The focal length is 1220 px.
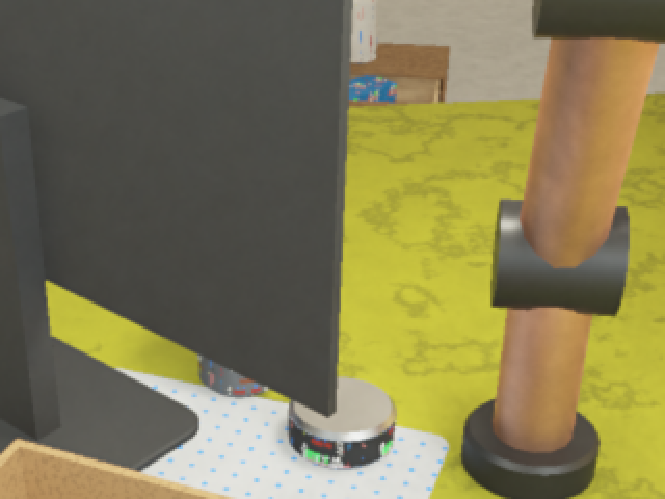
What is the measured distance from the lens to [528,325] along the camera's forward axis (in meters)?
0.871

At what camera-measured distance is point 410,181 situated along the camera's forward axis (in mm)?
1427

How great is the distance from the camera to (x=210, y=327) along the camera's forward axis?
79.8cm

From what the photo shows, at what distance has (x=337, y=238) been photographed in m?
0.702

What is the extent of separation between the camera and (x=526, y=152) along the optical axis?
1.510 m

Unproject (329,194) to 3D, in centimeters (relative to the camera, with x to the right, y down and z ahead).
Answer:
(-0.2, -3.0, 69.1)

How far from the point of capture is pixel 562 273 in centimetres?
83.7

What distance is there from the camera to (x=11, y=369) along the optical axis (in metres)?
0.929

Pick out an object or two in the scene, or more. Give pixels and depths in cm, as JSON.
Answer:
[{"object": "can", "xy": [346, 431], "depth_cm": 92.8}]

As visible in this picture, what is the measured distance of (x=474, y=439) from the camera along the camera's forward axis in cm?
92.7
